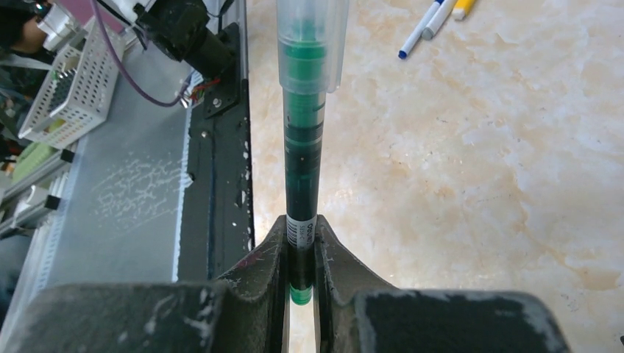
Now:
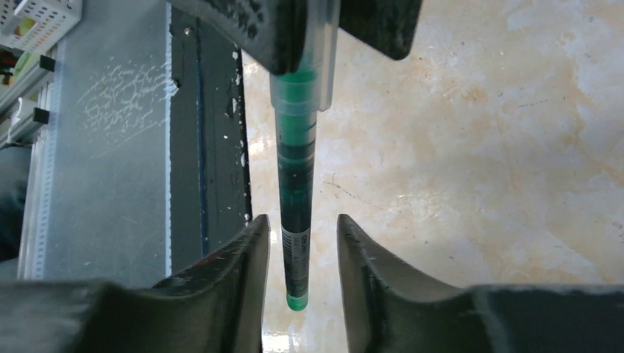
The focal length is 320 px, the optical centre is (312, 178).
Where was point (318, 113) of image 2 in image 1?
[318, 205]
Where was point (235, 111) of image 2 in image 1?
[243, 202]
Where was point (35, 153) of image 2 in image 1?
[37, 238]
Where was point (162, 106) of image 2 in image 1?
[176, 196]
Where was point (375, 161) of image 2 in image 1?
[368, 246]
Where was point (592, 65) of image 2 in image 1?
[525, 172]
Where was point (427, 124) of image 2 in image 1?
[408, 215]
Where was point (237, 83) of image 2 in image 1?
[246, 178]
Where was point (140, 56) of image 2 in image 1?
[159, 153]
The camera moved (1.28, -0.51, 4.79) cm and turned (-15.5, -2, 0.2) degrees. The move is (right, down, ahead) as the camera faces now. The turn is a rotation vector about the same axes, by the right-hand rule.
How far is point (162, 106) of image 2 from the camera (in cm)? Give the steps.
Same point in image 1: (176, 196)
Lens distortion: small
Corrected for the turn = (176, 196) rotated by (15.5, 2, -0.2) degrees = (186, 109)
Disparity in x = 186 − 162 = 24 px
Pixels from centre = 186 − 312 = -126 px
Depth = (focal length × move right − pixels from centre × move ahead) ÷ disparity = (320 × 1.28 − (-126) × 4.79) ÷ 24 = (409.6 − (-603.54)) ÷ 24 = 1013.14 ÷ 24 = 42.2 cm
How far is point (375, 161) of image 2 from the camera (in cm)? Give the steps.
Same point in image 1: (368, 246)
Lens distortion: small
Corrected for the turn = (368, 246) rotated by (15.5, 2, -0.2) degrees = (378, 158)
Disparity in x = 378 − 375 = 3 px, too small to triangulate
Estimated depth ≈ 24.7 cm
